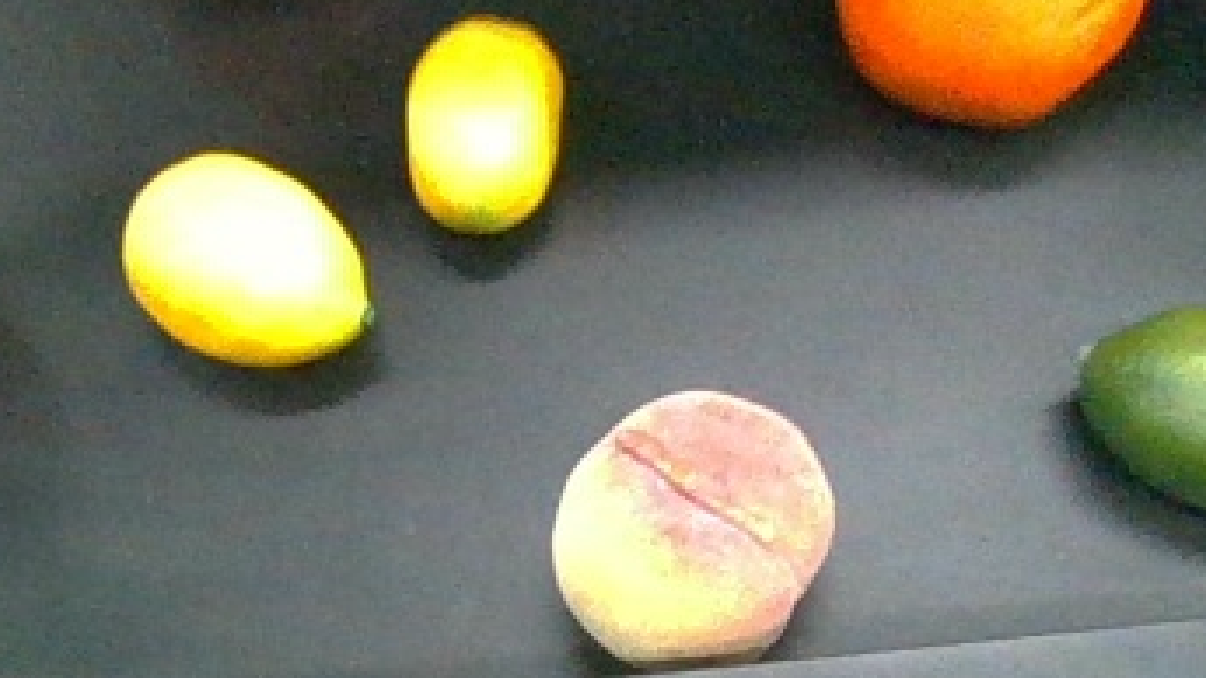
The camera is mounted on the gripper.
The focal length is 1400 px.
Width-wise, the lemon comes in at 8.3 cm.
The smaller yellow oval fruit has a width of 5.5 cm.
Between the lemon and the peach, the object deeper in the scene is the lemon.
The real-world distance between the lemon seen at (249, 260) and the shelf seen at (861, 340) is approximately 20.4 cm.
